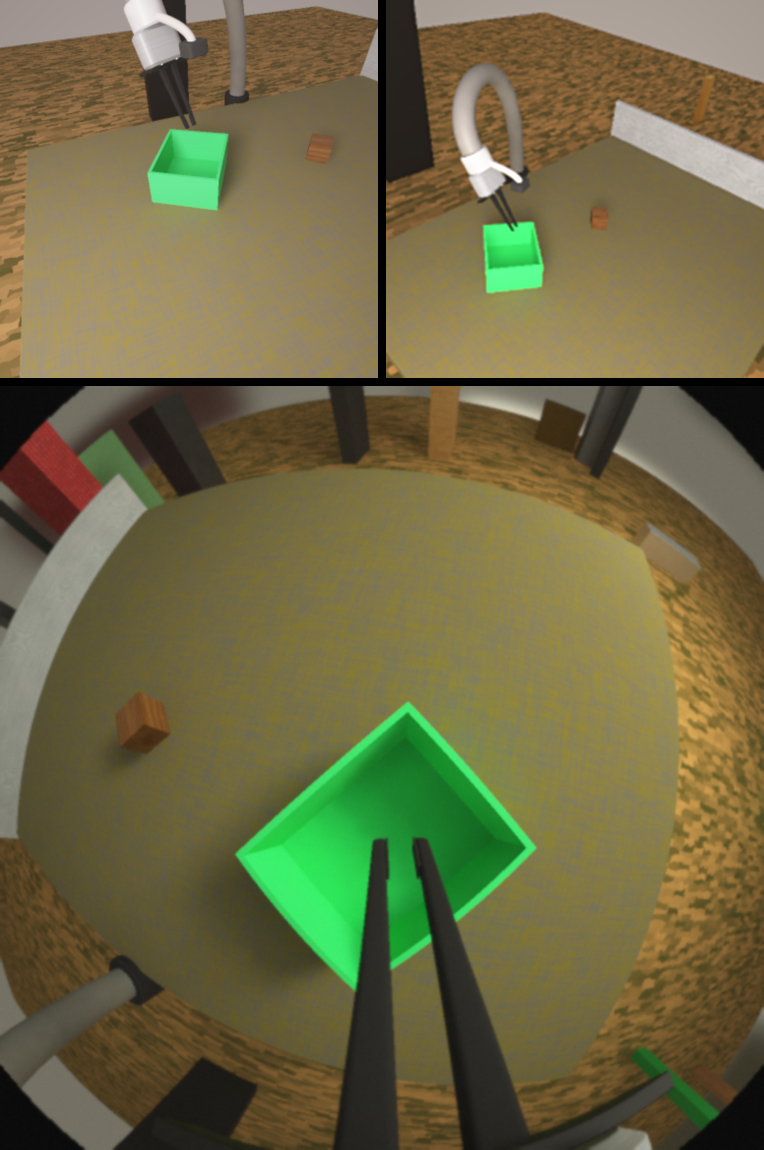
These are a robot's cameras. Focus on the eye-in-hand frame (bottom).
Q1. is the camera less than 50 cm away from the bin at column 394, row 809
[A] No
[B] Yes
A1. B

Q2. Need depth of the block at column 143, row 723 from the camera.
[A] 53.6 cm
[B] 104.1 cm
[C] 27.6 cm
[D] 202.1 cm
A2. C

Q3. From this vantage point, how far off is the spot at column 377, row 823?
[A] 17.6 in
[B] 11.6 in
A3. B

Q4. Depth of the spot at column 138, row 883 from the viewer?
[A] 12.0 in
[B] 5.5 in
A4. A

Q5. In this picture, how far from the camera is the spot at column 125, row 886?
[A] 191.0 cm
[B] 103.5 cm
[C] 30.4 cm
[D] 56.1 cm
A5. C

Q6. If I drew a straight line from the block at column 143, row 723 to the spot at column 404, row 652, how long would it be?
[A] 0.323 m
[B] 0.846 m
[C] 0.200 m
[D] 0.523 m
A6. A

